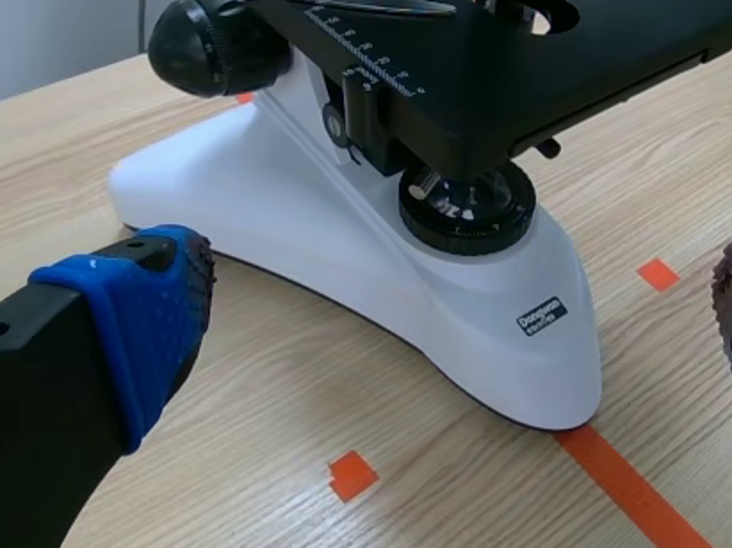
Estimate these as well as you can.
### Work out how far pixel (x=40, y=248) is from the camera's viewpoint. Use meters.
~0.428 meters.

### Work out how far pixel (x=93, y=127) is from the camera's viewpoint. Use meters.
~0.506 meters.

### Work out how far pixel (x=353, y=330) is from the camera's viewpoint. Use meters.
~0.382 meters.

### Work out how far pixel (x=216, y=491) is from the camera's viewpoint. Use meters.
~0.325 meters.

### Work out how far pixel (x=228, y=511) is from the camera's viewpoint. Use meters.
~0.318 meters.

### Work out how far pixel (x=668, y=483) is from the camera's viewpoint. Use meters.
~0.320 meters.

